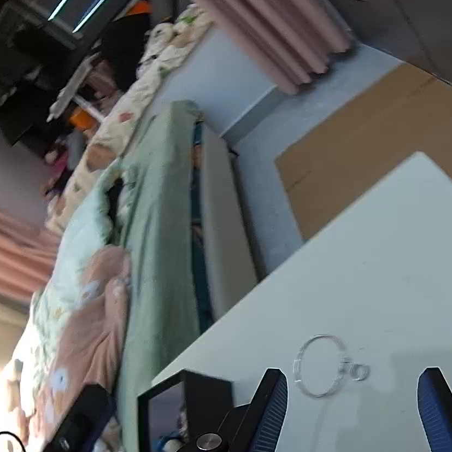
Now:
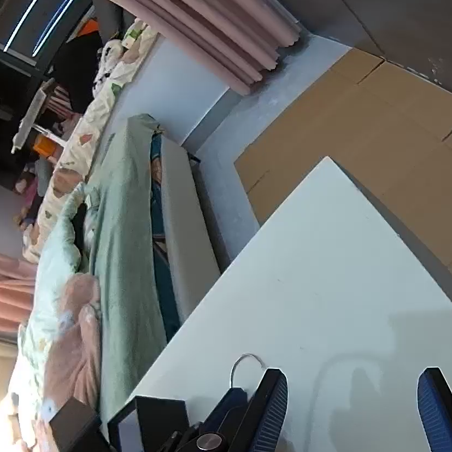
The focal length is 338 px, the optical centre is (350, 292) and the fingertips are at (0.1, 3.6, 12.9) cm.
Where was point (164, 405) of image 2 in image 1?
[211, 382]
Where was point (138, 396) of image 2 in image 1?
[185, 370]
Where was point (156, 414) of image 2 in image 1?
[203, 390]
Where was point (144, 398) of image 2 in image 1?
[191, 372]
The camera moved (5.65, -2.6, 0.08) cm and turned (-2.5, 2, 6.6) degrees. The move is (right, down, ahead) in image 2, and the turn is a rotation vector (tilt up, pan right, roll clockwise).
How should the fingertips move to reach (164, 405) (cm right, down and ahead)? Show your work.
In image 1: (211, 382)
Lens distortion: too large to triangulate
Depth: about 28.8 cm
Right of the camera: about -18.7 cm
Down from the camera: about 11.3 cm
From the fingertips = (right, down, depth) - fingertips = (-18.7, 11.3, 28.8) - (0.1, 3.6, 12.9) = (-18.8, 7.7, 15.9) cm
Would the fingertips close on that exact spot? no
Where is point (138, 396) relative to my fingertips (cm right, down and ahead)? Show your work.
In image 1: (185, 370)
Lens distortion: too large to triangulate
Depth: about 26.8 cm
Right of the camera: about -20.4 cm
Down from the camera: about 10.0 cm
From the fingertips = (right, down, depth) - fingertips = (-20.4, 10.0, 26.8) - (0.1, 3.6, 12.9) = (-20.5, 6.4, 13.9) cm
Would the fingertips close on that exact spot? no
